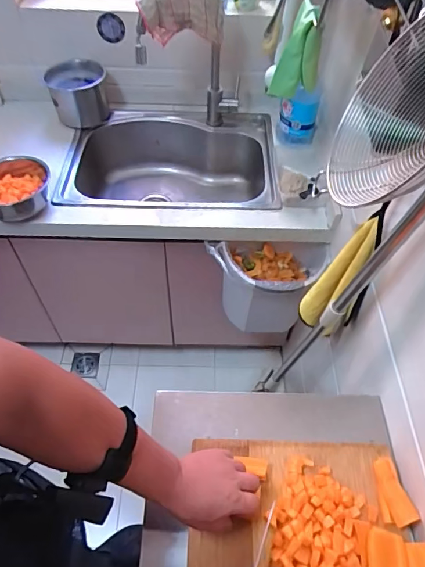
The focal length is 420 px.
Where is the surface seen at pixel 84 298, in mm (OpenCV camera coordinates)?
(-432, 50, 1409)

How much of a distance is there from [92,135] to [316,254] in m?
0.766

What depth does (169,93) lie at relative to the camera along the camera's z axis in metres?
1.235

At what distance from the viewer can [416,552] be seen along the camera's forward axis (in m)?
0.566

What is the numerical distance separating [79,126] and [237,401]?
37.08 inches

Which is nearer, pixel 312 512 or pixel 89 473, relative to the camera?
pixel 89 473

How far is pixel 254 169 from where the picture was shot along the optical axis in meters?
1.315

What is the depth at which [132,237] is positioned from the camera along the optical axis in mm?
1046

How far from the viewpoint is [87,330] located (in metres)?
1.497

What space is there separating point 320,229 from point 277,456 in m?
0.566

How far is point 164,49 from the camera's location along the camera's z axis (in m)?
1.092

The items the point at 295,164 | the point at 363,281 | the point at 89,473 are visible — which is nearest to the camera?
the point at 89,473

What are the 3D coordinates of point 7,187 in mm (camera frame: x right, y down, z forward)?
(-492, -231, 1004)

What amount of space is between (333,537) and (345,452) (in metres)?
0.133

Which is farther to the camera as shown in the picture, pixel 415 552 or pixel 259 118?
pixel 259 118

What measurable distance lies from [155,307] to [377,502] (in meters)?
0.965

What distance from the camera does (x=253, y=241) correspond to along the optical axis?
41.83 inches

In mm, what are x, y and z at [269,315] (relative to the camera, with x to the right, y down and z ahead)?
(155, 88, 1143)

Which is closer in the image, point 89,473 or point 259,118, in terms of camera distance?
point 89,473

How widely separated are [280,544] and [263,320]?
64.8 cm

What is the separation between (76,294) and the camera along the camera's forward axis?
1.395 m

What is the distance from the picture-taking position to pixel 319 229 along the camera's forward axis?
1.021 m

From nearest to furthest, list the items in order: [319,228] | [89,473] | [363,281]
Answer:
[89,473], [363,281], [319,228]
